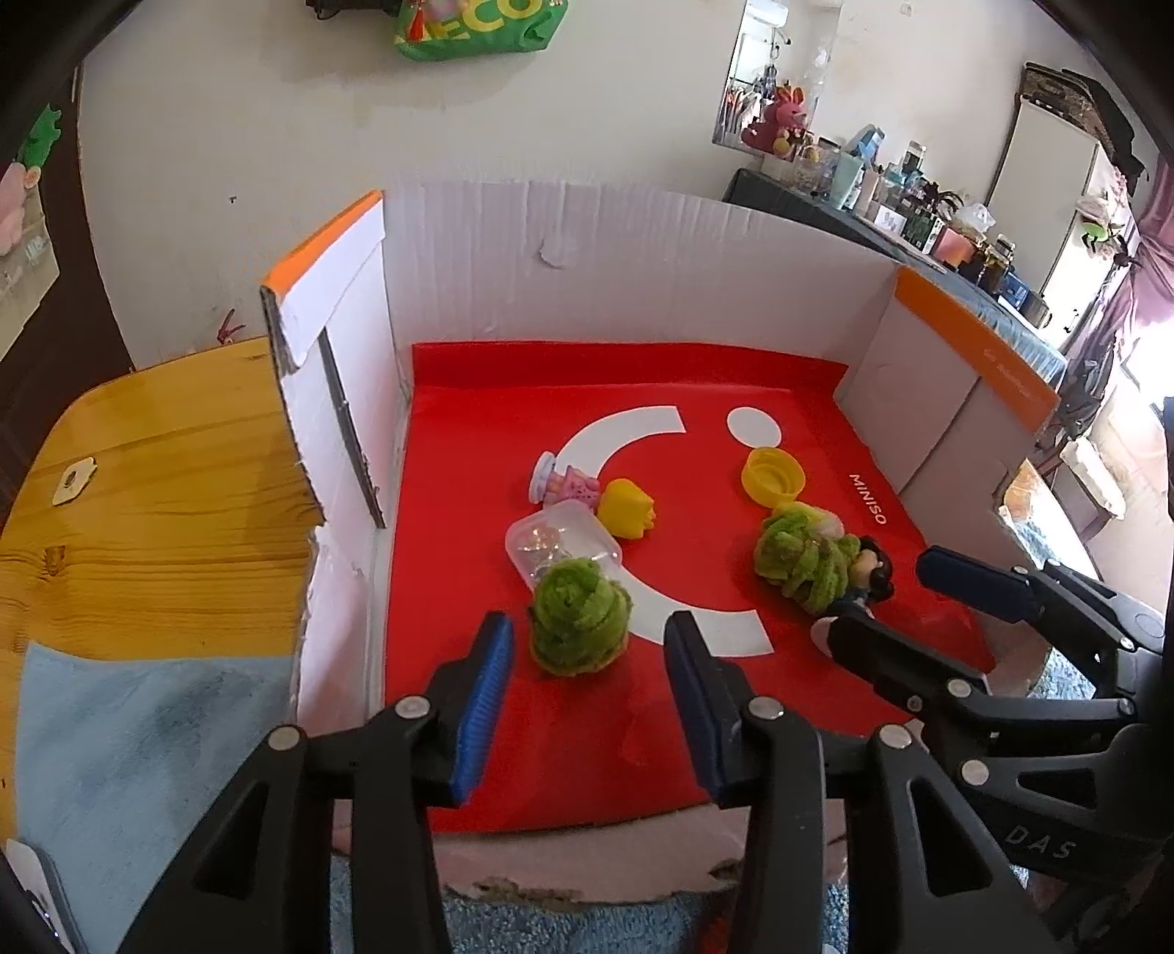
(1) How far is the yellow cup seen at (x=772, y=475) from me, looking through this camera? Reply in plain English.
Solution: That's 20.0cm.
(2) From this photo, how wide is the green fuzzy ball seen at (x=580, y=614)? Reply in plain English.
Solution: About 2.8cm.
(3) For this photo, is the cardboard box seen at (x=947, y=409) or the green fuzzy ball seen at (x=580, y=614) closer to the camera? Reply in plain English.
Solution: I'd say the green fuzzy ball.
